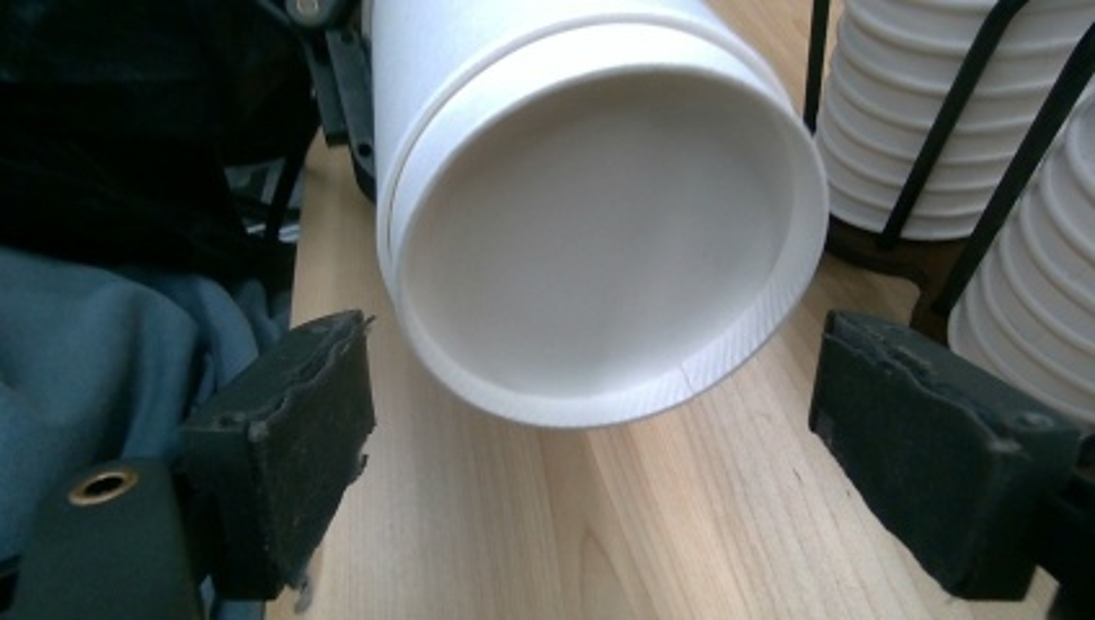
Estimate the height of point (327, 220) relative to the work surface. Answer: About 0.000 meters.
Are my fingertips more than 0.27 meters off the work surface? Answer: No.
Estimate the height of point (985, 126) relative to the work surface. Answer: About 0.074 meters.
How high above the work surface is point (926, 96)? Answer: About 0.081 meters.
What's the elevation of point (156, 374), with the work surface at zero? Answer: About 0.035 meters.
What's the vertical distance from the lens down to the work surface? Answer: About 0.216 meters.
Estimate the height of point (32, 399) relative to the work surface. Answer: About 0.072 meters.
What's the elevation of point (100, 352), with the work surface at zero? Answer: About 0.057 meters.
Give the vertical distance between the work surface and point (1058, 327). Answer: About 0.059 meters.
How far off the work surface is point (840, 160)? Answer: About 0.041 meters.
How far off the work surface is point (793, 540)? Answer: About 0.000 meters.
